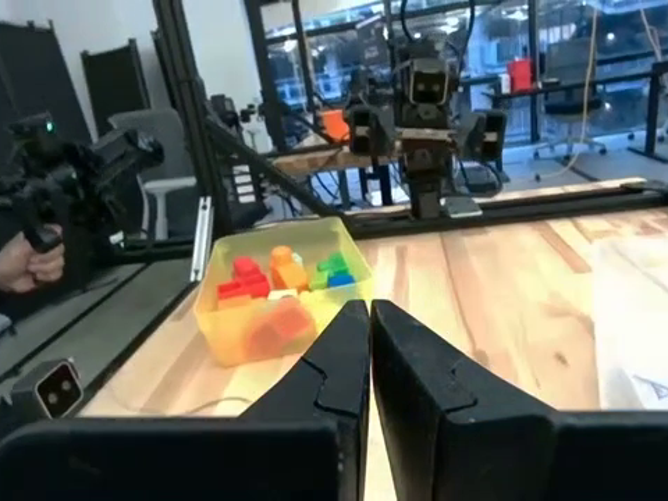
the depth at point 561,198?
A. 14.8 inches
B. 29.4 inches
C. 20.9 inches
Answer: B.
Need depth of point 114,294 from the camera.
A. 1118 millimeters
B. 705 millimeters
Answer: B.
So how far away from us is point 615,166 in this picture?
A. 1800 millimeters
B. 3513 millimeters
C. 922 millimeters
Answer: B.
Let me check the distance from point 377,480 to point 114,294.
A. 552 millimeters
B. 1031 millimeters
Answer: A.
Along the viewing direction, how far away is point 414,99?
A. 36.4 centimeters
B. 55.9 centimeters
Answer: B.
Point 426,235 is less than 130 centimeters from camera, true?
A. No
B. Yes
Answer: B.
